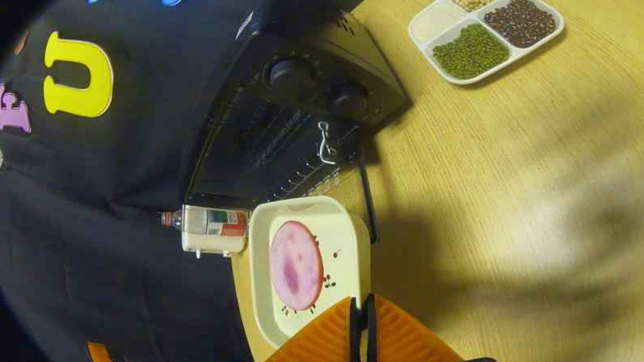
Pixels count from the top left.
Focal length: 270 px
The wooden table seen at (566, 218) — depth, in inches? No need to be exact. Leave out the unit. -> 5
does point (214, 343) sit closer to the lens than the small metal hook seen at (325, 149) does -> Nope.
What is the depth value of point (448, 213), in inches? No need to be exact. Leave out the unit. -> 8
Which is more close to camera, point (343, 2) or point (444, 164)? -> point (444, 164)
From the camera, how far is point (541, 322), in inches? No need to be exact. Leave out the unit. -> 4
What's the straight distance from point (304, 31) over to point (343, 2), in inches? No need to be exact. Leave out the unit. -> 13
